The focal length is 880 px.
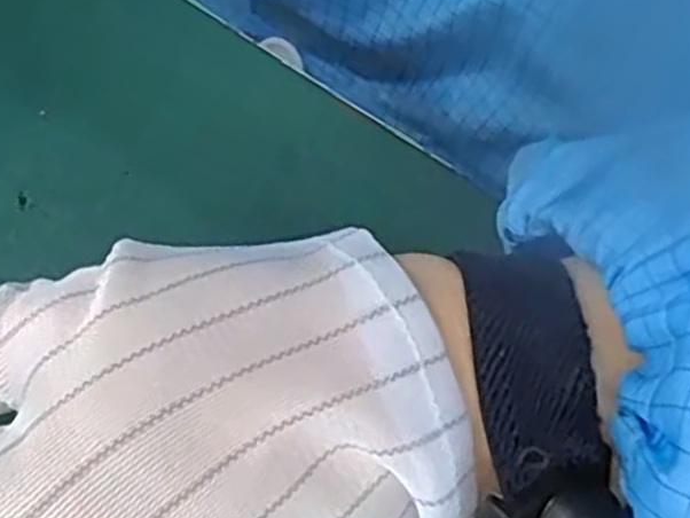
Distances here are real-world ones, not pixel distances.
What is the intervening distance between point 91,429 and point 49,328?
0.024 meters

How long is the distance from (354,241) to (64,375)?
0.180ft

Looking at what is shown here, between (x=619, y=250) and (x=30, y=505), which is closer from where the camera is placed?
(x=30, y=505)

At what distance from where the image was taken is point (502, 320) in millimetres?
149

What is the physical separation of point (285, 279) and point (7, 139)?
105mm

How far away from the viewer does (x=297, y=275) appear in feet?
0.484

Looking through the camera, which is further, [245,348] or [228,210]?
[228,210]

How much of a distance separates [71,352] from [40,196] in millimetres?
85

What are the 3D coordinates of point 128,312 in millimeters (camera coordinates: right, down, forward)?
(-34, 9, 139)

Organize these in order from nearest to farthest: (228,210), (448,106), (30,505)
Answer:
1. (30,505)
2. (228,210)
3. (448,106)

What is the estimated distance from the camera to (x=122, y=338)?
13.5cm

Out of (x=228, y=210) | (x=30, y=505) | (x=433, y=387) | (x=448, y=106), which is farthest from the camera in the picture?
(x=448, y=106)

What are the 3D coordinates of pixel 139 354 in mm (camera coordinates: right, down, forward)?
(-31, 15, 133)

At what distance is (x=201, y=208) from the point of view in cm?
21.2

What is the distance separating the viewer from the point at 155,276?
0.146m

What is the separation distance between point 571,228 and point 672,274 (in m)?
0.022

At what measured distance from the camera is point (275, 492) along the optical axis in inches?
5.28

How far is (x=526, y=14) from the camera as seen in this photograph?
200 mm

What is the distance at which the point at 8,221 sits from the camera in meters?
0.206

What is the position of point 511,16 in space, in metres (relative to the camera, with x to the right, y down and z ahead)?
(0.037, -0.055, 0.204)

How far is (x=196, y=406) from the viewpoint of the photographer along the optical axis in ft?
0.424

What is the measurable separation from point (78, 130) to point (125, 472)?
0.382 feet
